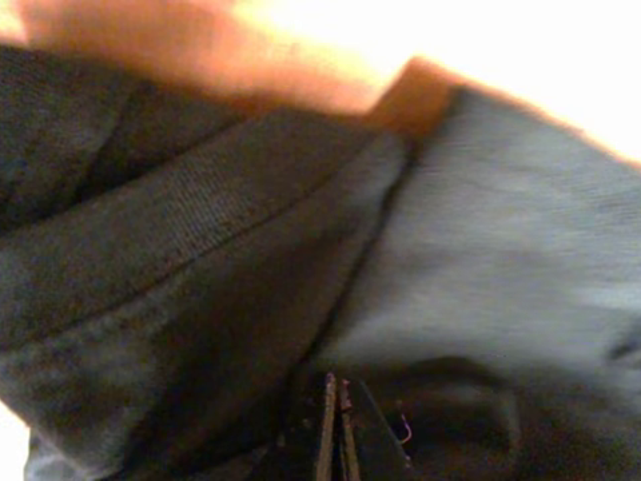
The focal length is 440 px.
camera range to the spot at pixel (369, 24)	9.5 cm
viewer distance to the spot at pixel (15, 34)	9.8 cm
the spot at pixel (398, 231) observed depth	11.4 cm
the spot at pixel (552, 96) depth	10.5 cm
